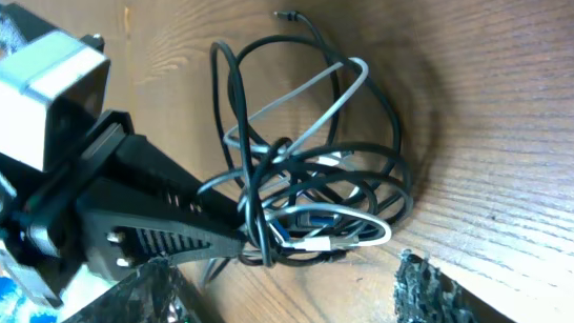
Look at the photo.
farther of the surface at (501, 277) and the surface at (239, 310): surface at (239, 310)
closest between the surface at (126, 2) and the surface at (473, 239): surface at (473, 239)
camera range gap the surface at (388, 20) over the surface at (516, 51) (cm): 5
